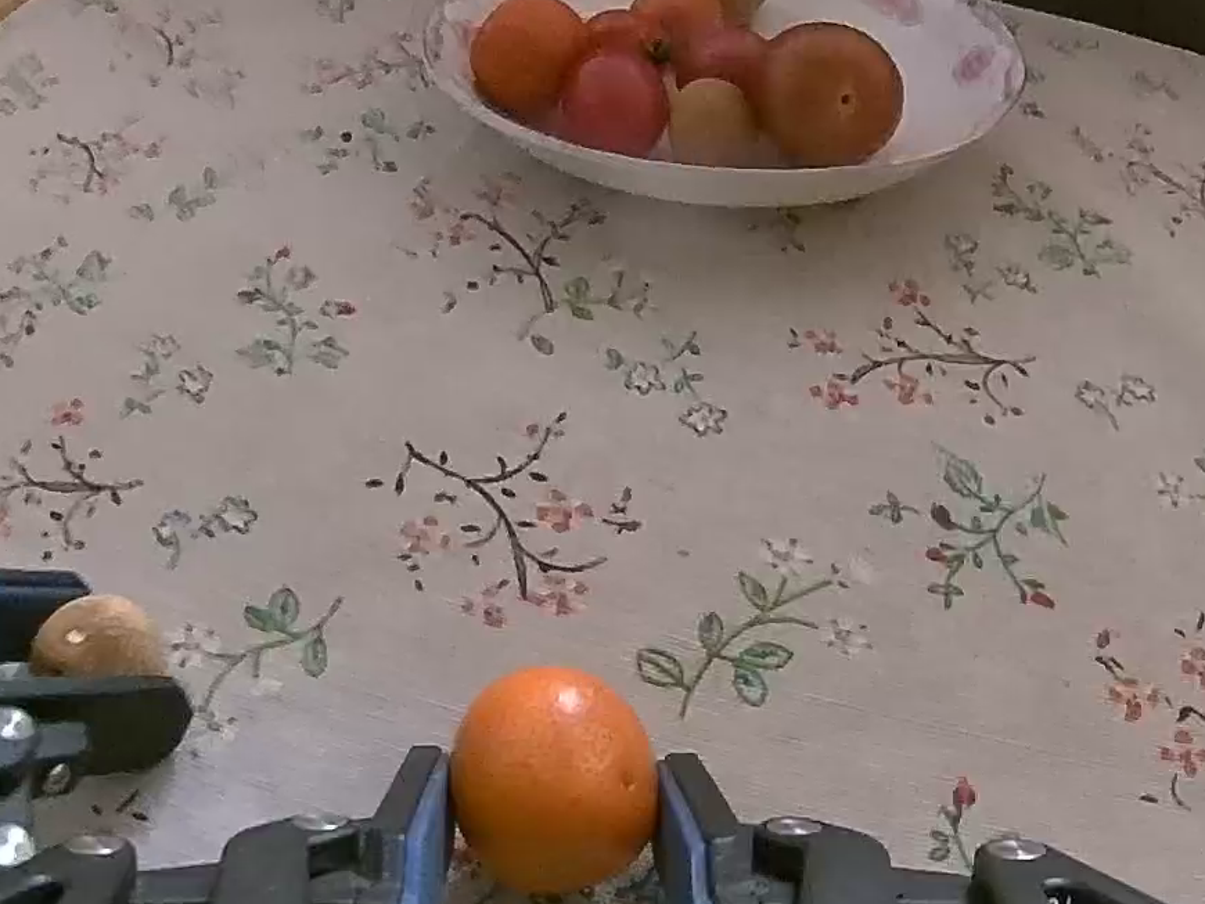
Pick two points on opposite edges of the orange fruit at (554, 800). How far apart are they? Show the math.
Real span ≈ 3.1 cm
Opposite edges: (554, 667), (554, 893)
Span in the image = 893 - 667 = 226 px
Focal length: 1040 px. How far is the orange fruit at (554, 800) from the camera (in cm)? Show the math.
Depth = focal length * real span / span in the image = 1040 * 3.1 / 226 = 14.3 cm
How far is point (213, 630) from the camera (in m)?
0.20
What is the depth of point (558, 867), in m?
0.13
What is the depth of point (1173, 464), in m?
0.21
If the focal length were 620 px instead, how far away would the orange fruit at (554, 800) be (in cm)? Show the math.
Depth = focal length * real span / span in the image = 620 * 3.1 / 226 = 8.5 cm
